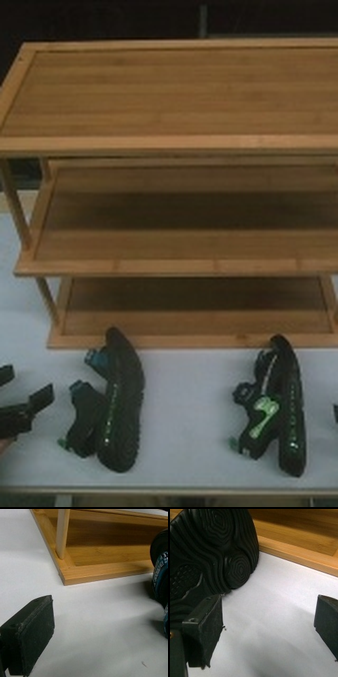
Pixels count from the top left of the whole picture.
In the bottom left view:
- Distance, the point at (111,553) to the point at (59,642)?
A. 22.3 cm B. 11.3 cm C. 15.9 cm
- C.
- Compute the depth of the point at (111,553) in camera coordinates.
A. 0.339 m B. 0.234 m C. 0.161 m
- B.
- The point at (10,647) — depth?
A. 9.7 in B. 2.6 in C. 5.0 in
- B.
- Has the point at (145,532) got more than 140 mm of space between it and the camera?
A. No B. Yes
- B.
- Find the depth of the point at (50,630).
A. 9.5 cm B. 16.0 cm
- A.
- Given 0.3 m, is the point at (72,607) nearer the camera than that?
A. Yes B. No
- A.
